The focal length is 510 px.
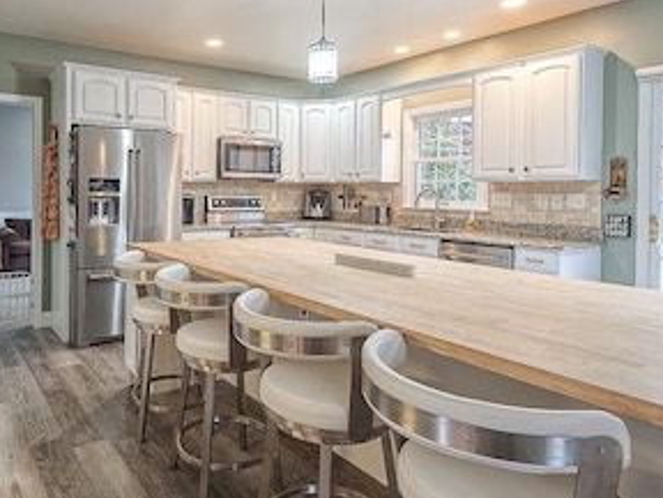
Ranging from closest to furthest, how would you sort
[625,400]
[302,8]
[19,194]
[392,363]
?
[625,400], [392,363], [302,8], [19,194]

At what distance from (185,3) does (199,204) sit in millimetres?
2323

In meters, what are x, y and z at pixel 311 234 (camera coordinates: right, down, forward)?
(-0.30, -0.20, 5.75)

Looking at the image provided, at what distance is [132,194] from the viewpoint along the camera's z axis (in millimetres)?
4050

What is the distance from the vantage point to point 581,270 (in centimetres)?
412

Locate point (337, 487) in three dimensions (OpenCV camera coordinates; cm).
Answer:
(-2, 88, 210)

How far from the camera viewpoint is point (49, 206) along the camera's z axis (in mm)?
4014

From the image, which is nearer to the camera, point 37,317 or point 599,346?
point 599,346

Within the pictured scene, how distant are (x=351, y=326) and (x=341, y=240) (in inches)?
163

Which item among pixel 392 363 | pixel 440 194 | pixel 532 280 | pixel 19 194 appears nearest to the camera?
pixel 392 363

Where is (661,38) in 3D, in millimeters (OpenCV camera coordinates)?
(2061, -1406, 3698)

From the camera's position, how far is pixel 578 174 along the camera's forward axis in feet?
13.1

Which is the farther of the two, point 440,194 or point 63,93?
point 440,194

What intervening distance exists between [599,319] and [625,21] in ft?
9.98

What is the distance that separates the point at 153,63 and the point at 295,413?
4.24 m

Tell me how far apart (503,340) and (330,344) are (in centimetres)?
43

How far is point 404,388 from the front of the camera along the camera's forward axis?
1.08 m

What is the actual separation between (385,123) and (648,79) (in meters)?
2.30

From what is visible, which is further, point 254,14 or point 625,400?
point 254,14

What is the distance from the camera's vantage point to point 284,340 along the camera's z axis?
58.9 inches

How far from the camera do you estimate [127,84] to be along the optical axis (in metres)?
4.03

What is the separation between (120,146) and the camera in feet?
12.9

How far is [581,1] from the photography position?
12.4 ft
